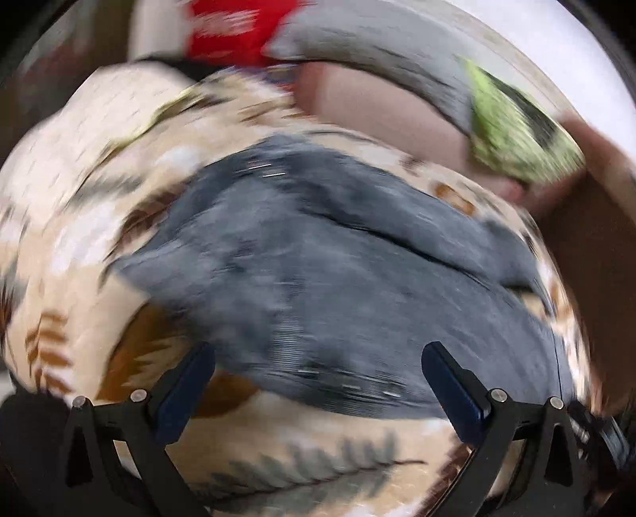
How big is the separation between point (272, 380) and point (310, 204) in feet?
0.594

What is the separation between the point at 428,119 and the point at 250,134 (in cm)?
46.3

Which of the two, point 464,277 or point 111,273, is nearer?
point 111,273

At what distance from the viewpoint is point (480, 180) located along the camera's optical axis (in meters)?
0.568

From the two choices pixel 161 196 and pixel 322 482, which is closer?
pixel 322 482

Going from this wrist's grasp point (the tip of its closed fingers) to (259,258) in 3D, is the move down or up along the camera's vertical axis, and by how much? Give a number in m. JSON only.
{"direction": "up", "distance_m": 0.046}

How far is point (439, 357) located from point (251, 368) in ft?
0.351

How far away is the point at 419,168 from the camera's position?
47.9 centimetres

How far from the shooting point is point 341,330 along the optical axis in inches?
6.73

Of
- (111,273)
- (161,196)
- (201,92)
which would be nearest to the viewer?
(111,273)

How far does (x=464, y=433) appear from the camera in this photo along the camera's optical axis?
0.197ft

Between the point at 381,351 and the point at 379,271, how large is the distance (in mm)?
81

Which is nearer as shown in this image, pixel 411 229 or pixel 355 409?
pixel 355 409

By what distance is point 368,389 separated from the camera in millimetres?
153

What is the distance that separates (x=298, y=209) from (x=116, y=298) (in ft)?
0.616

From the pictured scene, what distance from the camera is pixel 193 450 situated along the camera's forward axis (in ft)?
0.368

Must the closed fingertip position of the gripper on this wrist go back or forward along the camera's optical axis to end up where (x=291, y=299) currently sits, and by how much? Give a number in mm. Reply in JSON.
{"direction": "forward", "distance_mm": 38}

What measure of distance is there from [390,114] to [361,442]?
666 millimetres

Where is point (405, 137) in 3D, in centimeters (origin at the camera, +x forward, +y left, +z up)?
(54.3, -23.4, 35.9)

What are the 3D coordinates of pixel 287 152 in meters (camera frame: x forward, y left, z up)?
(0.270, 0.036, 0.146)

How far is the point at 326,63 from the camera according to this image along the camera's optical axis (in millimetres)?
462

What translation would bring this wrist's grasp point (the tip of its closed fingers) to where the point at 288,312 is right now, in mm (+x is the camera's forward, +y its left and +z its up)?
(33, 19, 8)

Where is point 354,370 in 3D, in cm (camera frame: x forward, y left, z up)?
(15.8, -2.6, -6.7)

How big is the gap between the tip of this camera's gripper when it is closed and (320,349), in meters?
0.032

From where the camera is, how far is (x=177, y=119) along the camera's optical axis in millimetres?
360

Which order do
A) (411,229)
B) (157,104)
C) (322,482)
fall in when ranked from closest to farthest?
1. (322,482)
2. (411,229)
3. (157,104)

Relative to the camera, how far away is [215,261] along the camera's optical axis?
0.568 ft
